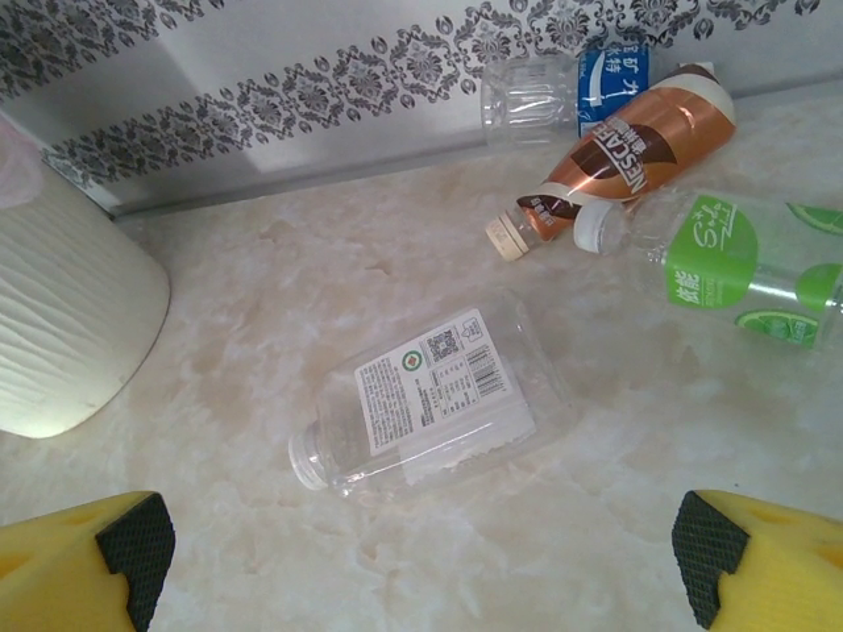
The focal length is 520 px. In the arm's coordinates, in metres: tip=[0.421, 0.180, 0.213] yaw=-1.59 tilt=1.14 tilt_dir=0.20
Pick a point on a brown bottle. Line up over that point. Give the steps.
Brown bottle: pixel (621, 145)
Where the gripper would land: (603, 629)
Error right in the image ≈ 0.072 m
Error up in the image ≈ 0.248 m
Image right, in the arm's axes = (cos(yaw), sin(yaw)) = (cos(-1.59), sin(-1.59)) = (-0.019, -1.000)
Image up, in the arm's axes = (-sin(yaw), cos(yaw)) = (1.000, -0.019)
Move = error right × image right + error up × image up = 0.072 × (-0.019, -1.000) + 0.248 × (1.000, -0.019) = (0.247, -0.077) m
Target = tip + move = (0.421, 0.180) + (0.247, -0.077) = (0.668, 0.103) m
Length of the move = √(0.247² + (-0.077)²) = 0.259 m
Lined up before moving (within 0.02 m)? 0.259 ≥ 0.02, so no
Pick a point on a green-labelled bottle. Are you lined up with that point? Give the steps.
Green-labelled bottle: pixel (738, 257)
Where the gripper would land: (603, 629)
Error right in the image ≈ 0.103 m
Error up in the image ≈ 0.144 m
Image right, in the arm's axes = (cos(yaw), sin(yaw)) = (cos(-1.59), sin(-1.59)) = (-0.019, -1.000)
Image up, in the arm's axes = (-sin(yaw), cos(yaw)) = (1.000, -0.019)
Move = error right × image right + error up × image up = 0.103 × (-0.019, -1.000) + 0.144 × (1.000, -0.019) = (0.142, -0.106) m
Target = tip + move = (0.421, 0.180) + (0.142, -0.106) = (0.563, 0.074) m
Length of the move = √(0.142² + (-0.106)²) = 0.177 m
Lined up (within 0.02 m)? 0.177 ≥ 0.02, so no
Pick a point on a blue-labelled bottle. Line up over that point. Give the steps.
Blue-labelled bottle: pixel (567, 92)
Where the gripper would land: (603, 629)
Error right in the image ≈ 0.053 m, after correcting for the viewing angle (in raw pixels, the point is left of the landing spot)
Error up in the image ≈ 0.324 m
Image right, in the arm's axes = (cos(yaw), sin(yaw)) = (cos(-1.59), sin(-1.59)) = (-0.019, -1.000)
Image up, in the arm's axes = (-sin(yaw), cos(yaw)) = (1.000, -0.019)
Move = error right × image right + error up × image up = 0.053 × (-0.019, -1.000) + 0.324 × (1.000, -0.019) = (0.323, -0.059) m
Target = tip + move = (0.421, 0.180) + (0.323, -0.059) = (0.744, 0.121) m
Length of the move = √(0.323² + (-0.059)²) = 0.328 m
Lined up before moving (within 0.02 m)? 0.328 ≥ 0.02, so no
